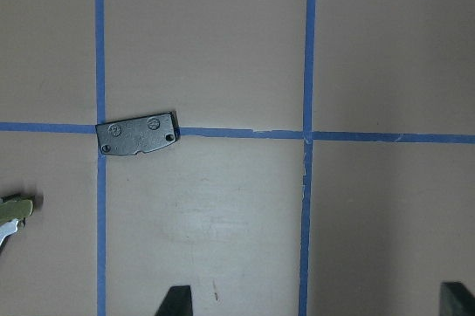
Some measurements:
Q: narrower than 2in, the black plate at (138, 137)?
A: Yes.
Q: How big is the black plate at (138, 137) along its longest side, in inches? Leave out the unit.
A: 3.6
Q: What depth does the camera see the black plate at (138, 137) at, in inches? Leave out the unit.
A: 18.1
